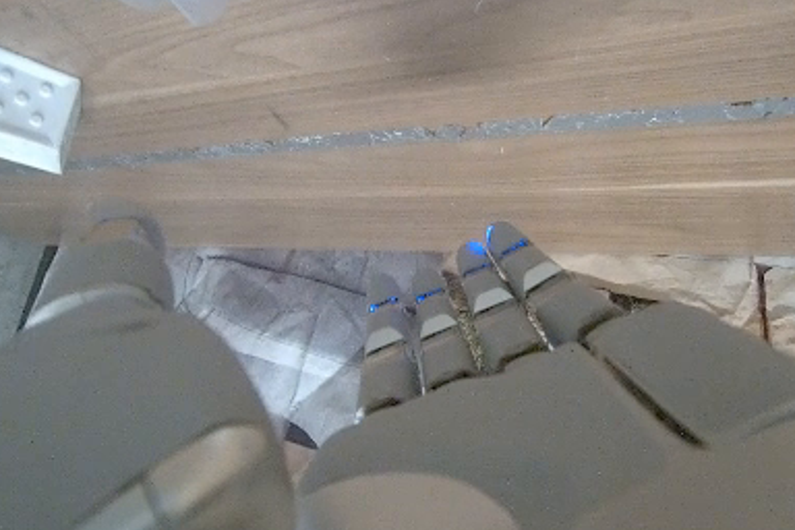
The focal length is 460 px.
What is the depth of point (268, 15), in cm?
25.0
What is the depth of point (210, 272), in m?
0.721
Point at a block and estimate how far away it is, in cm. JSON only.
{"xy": [15, 100], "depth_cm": 30.8}
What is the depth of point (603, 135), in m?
0.316
